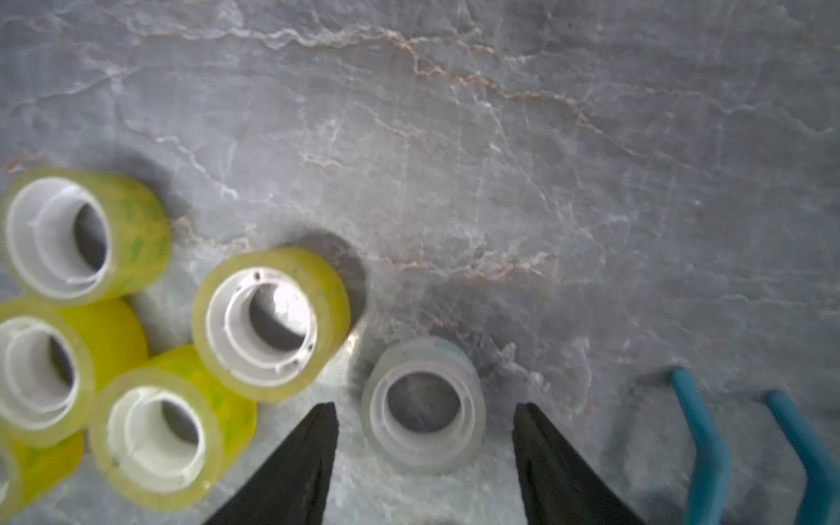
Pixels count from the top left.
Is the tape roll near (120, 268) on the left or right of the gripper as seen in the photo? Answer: left
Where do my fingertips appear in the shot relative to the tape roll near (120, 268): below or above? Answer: below
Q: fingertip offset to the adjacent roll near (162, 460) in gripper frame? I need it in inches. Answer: left by 4 inches, then down by 1 inch, then back by 0 inches
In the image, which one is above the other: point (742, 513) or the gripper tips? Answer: the gripper tips
